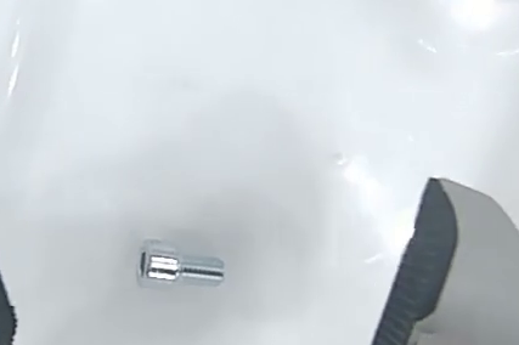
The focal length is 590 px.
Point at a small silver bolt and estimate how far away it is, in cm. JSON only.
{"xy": [161, 263], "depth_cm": 16.1}
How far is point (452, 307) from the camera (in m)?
0.089
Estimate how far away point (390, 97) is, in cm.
16.0
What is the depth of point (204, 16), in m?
0.151
